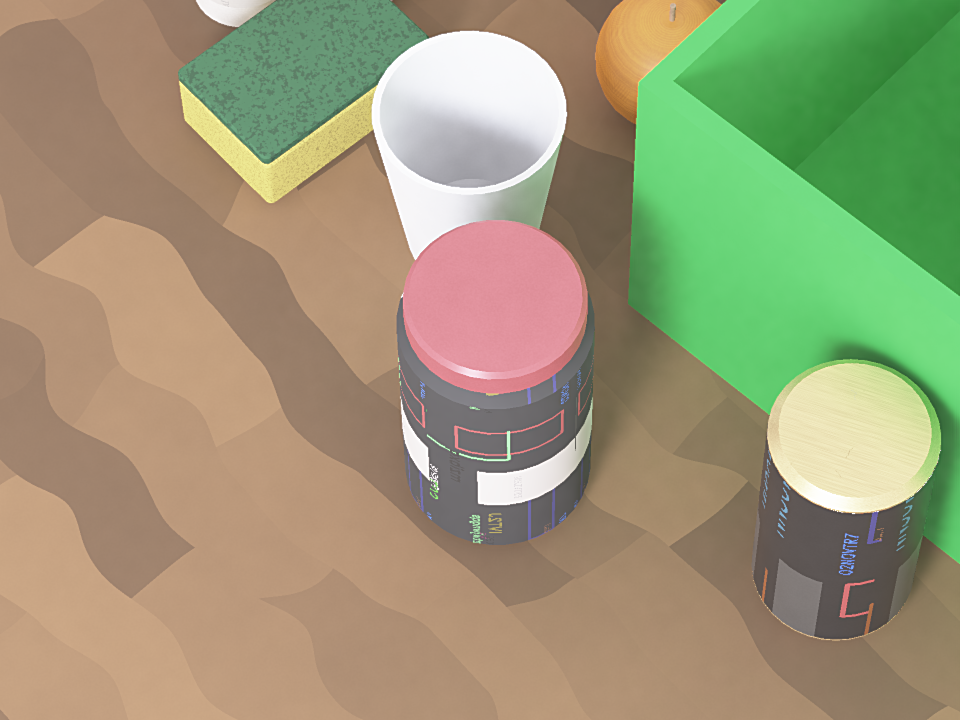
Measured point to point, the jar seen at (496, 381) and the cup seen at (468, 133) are twenty-one centimetres apart.
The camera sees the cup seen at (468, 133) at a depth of one hundred fifty-eight centimetres.
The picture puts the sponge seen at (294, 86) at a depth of one hundred fifty-nine centimetres.
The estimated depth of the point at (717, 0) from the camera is one hundred sixty-five centimetres.
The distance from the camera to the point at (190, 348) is one hundred fifty-seven centimetres.
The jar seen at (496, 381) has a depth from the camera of one hundred forty centimetres.
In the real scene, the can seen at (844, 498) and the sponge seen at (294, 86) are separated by thirty-four centimetres, point to point.
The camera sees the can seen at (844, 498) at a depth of one hundred forty centimetres.
